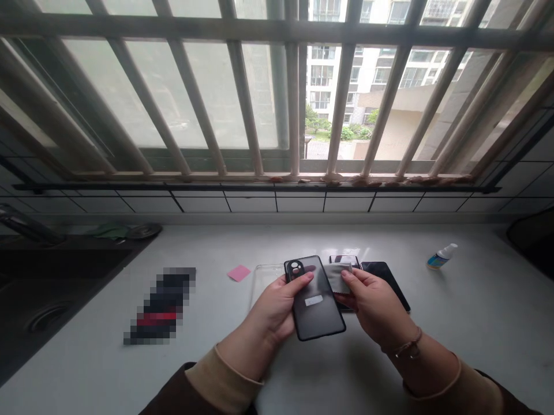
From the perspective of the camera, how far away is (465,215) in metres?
0.534

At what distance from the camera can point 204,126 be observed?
17.79 inches

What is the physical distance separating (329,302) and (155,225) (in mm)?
627

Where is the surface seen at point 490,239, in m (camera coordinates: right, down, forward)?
(0.655, 0.132, 0.476)

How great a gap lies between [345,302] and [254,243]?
31.6 cm

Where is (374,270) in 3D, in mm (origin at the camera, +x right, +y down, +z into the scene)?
(244, 210, 428)

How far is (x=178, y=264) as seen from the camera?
19.73 inches

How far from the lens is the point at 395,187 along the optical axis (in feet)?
1.644

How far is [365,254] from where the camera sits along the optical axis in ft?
1.574

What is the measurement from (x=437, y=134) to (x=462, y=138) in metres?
0.224

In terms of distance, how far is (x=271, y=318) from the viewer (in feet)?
0.922

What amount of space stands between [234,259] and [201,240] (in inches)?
6.04

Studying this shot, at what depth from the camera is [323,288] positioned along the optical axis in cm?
32.5

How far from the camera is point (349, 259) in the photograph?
469 millimetres

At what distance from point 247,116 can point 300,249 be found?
458 millimetres

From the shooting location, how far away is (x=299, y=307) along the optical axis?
309 mm

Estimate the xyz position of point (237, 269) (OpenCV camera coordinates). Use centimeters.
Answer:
(-9.5, 20.6, 48.1)
